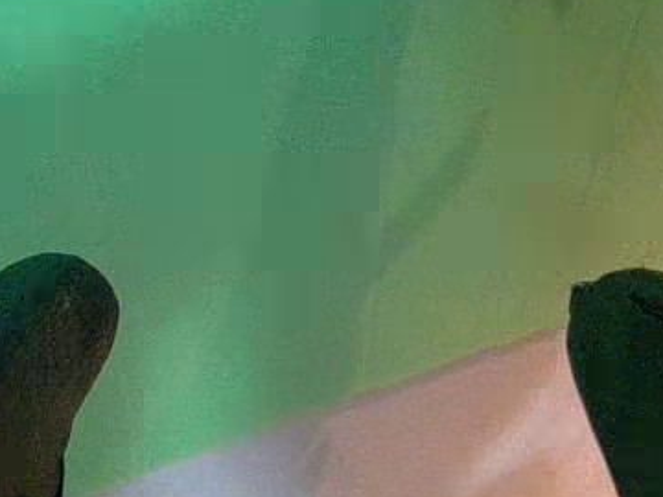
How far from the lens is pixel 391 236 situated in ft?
0.991

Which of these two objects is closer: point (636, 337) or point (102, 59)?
point (636, 337)

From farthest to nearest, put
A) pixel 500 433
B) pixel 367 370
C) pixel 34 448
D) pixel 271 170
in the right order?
pixel 500 433 > pixel 367 370 > pixel 271 170 > pixel 34 448

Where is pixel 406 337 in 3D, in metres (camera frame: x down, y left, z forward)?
(0.041, -0.033, 0.345)

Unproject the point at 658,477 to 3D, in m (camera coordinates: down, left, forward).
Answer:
(0.024, -0.034, 0.081)

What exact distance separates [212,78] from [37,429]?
0.163m

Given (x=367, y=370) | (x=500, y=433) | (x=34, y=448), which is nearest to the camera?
(x=34, y=448)

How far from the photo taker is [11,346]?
0.072m

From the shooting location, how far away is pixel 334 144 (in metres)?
0.261

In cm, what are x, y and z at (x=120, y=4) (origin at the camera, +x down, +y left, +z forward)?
(-6.5, 5.6, 19.5)

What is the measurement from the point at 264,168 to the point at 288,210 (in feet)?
0.072

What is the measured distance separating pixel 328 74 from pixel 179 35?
54mm

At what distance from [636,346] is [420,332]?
264 mm

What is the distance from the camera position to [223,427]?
1.034ft

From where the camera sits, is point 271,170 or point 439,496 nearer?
point 271,170

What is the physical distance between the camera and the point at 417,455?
0.414 metres

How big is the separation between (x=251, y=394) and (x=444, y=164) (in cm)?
12.2

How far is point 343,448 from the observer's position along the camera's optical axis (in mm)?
372

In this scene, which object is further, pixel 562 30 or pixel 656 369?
pixel 562 30

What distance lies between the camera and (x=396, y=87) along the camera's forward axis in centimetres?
26.1

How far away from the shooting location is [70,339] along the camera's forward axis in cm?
8.5

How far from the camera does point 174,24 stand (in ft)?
0.677
